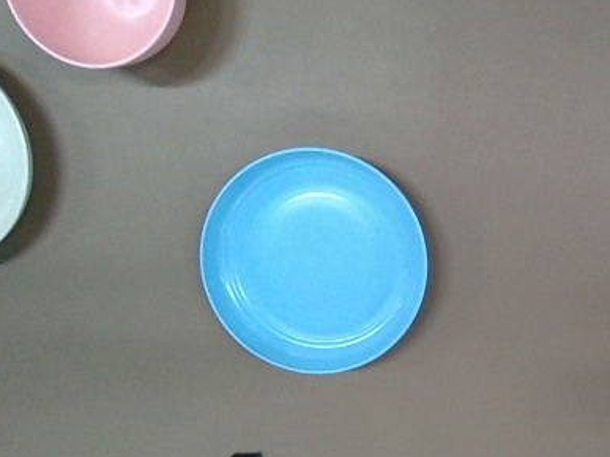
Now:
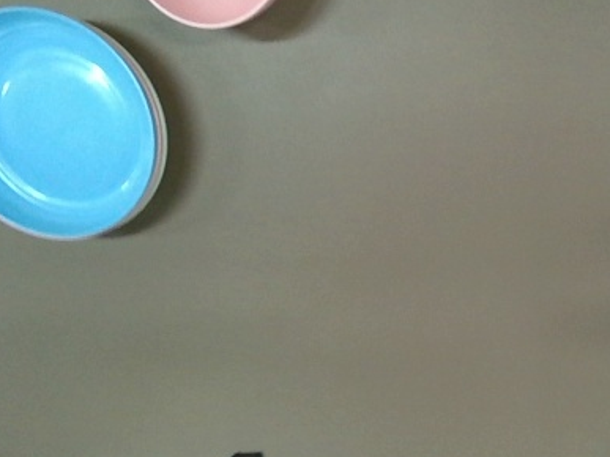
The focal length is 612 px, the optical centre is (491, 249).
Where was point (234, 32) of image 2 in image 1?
[122, 74]
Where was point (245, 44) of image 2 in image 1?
[133, 87]
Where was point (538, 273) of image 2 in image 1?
[421, 343]
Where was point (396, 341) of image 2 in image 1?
[269, 404]
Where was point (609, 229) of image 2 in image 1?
[495, 303]
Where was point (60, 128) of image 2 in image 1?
out of view
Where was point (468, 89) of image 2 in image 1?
[360, 151]
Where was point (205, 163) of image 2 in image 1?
[82, 204]
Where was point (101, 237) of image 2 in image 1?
out of view
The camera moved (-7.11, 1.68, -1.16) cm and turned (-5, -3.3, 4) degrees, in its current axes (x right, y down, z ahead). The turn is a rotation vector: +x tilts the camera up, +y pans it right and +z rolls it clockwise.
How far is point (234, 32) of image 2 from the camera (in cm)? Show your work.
Same point in image 1: (122, 74)
Lens distortion: small
Corrected for the turn = (122, 74) rotated by (5, 3.3, -4) degrees = (146, 47)
Parallax in x = 146 - 234 = -88 px
Pixels from centre = 146 - 491 = -345 px
Depth = (focal length × move right - pixels from centre × move ahead) / parallax = (612 × (-7.11) - (-345) × (-1.16)) / (-88) = (-4351.32 - 400.2) / (-88) = -4751.52 / (-88) = 54.0 cm
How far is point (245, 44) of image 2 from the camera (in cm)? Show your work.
Same point in image 1: (133, 87)
Lens distortion: small
Corrected for the turn = (133, 87) rotated by (5, 3.3, -4) degrees = (159, 59)
Parallax in x = 159 - 245 = -86 px
Pixels from centre = 159 - 491 = -332 px
Depth = (focal length × move right - pixels from centre × move ahead) / parallax = (612 × (-7.11) - (-332) × (-1.16)) / (-86) = (-4351.32 - 385.12) / (-86) = -4736.44 / (-86) = 55.1 cm
